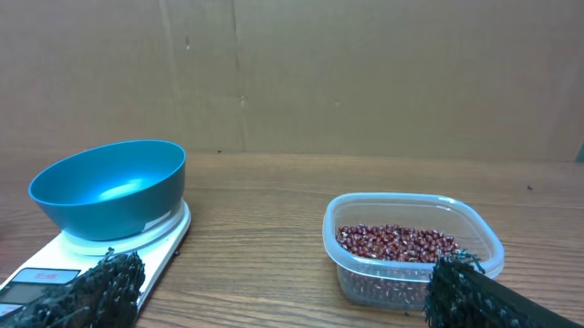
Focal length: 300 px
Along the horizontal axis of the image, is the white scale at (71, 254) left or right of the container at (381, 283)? Left
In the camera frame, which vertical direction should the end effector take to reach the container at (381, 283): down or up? Down
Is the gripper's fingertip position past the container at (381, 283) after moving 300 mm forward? Yes
